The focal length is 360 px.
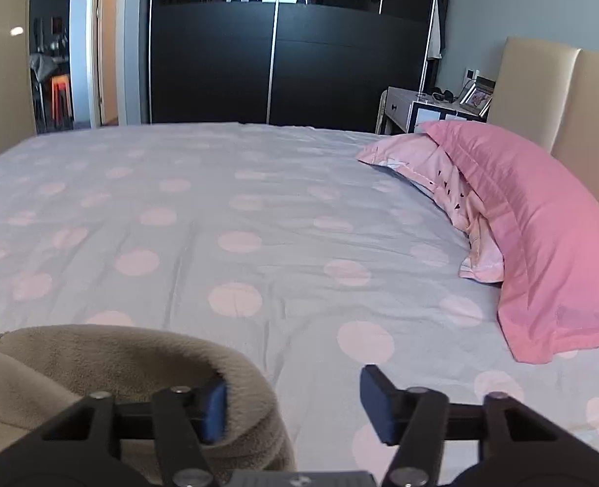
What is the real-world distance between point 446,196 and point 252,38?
1643 millimetres

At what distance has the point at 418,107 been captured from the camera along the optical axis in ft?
4.548

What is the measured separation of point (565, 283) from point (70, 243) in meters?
0.816

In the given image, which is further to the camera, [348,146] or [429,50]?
[429,50]

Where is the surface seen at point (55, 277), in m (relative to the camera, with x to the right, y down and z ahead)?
(-0.379, 0.043, 0.479)

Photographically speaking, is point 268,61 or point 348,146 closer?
point 348,146

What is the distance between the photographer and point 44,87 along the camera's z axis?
2.856m

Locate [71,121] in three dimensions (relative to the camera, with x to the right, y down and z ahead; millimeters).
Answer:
(-2250, -1275, 3013)

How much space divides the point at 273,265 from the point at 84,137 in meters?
1.016

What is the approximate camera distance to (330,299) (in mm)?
496

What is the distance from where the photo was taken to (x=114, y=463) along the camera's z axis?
50 mm

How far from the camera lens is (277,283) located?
1.694 feet

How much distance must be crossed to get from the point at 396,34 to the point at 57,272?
2083 mm

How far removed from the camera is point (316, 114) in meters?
2.103

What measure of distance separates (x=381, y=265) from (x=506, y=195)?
282 mm

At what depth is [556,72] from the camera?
0.869 m

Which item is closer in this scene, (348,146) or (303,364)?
(303,364)

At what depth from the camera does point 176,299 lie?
47.0cm

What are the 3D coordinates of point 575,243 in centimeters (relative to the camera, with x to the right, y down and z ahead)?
(44.5, -1.4, 47.2)

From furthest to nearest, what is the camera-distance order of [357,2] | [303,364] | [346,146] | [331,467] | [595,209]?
[357,2] > [346,146] > [595,209] > [303,364] > [331,467]

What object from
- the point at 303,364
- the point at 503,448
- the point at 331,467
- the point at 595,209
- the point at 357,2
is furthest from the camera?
the point at 357,2

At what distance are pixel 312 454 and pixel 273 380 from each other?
3.76 inches

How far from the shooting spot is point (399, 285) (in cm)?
53.8
